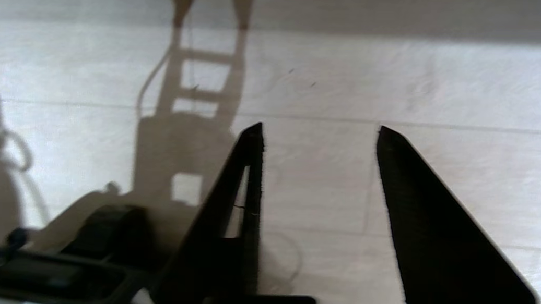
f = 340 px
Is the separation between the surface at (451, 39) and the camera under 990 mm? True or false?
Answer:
True
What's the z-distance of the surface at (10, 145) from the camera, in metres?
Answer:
Looks like 0.622 m.
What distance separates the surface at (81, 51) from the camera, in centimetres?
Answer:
I'd estimate 54.5 cm.
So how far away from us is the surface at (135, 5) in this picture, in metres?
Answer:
I'd say 0.507 m.
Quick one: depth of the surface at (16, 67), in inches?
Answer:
The camera is 22.5 in from the surface at (16, 67).
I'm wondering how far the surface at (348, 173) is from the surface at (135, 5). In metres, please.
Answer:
Approximately 0.411 m.
